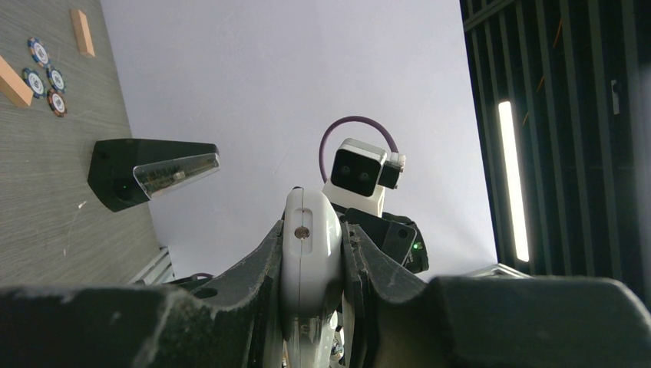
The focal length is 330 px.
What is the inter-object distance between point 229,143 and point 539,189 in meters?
2.251

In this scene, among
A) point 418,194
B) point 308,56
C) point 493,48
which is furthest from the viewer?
point 493,48

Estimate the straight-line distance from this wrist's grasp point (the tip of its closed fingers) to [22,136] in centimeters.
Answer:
44.4

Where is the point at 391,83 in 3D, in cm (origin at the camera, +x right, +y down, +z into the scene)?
(18.2, -27.7, 90.9)

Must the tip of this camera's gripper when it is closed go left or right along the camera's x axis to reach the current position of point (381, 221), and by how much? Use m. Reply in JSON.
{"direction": "right", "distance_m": 0.051}

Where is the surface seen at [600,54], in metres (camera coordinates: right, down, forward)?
(1.556, -0.736, 1.855)

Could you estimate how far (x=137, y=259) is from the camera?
64.9 cm

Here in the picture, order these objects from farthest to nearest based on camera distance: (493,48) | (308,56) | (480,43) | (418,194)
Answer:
(480,43) → (493,48) → (418,194) → (308,56)

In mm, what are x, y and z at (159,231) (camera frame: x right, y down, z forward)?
(-411, 115, 817)

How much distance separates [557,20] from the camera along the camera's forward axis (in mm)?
2093

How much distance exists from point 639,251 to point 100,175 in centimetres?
263.6

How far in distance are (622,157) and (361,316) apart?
251.0cm

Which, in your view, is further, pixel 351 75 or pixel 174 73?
pixel 351 75

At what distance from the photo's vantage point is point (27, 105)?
39.9cm

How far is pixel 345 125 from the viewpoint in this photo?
896 millimetres

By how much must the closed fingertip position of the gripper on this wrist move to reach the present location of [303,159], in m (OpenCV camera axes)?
(-0.054, -0.086, 0.726)

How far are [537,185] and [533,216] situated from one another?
0.896ft

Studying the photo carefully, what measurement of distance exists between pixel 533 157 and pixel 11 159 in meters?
2.642

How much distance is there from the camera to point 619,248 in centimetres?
195.0

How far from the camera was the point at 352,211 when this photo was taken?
28.6 cm

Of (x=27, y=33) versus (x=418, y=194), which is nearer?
(x=27, y=33)

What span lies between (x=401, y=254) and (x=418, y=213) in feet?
2.384

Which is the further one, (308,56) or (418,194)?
(418,194)

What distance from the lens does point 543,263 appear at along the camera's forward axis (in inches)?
95.26

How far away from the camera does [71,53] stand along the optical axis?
551 mm

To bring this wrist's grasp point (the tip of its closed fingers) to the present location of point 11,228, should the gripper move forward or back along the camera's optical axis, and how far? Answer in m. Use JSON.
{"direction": "forward", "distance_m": 0.202}

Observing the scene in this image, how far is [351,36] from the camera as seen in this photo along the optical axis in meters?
0.877
